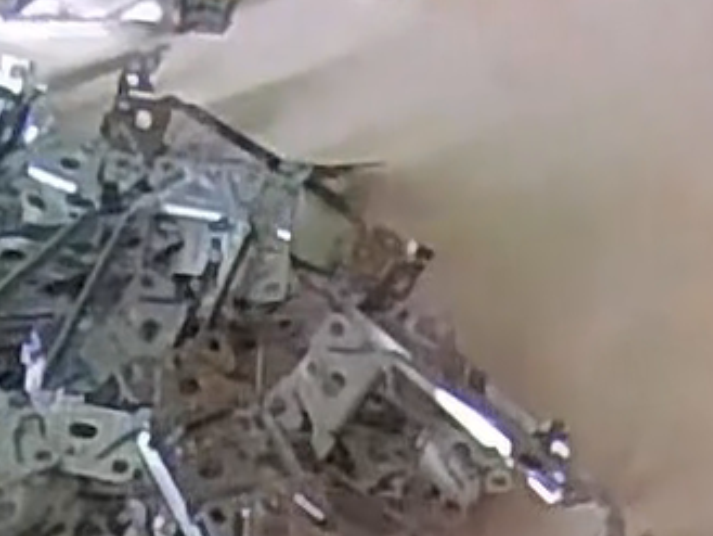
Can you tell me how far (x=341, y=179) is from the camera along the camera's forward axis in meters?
0.492

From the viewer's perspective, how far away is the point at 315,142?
540 millimetres

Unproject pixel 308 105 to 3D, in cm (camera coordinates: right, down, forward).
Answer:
(-1.7, -5.9, 55.3)

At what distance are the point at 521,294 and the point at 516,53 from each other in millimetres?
146

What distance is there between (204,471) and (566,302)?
150 mm

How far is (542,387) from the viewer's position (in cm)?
43.9

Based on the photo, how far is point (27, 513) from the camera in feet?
1.240

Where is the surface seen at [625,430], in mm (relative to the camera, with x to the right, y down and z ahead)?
(75, 45, 431)

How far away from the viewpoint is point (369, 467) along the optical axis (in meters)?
0.400

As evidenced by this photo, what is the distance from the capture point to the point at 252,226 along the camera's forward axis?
0.411m

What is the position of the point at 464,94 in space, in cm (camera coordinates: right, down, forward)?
(4.0, -6.5, 56.4)

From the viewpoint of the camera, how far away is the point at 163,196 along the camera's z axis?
1.385ft

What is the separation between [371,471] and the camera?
0.397 m

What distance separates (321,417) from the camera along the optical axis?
0.386 meters
